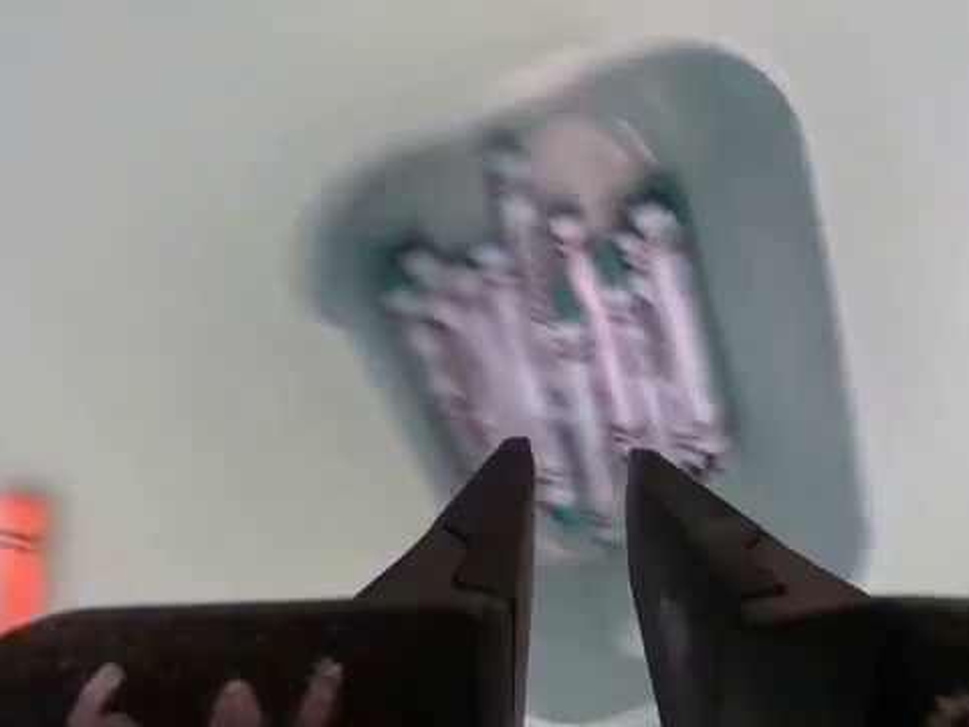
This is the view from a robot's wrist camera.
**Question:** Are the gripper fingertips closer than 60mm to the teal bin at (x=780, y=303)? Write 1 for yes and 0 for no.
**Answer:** 0

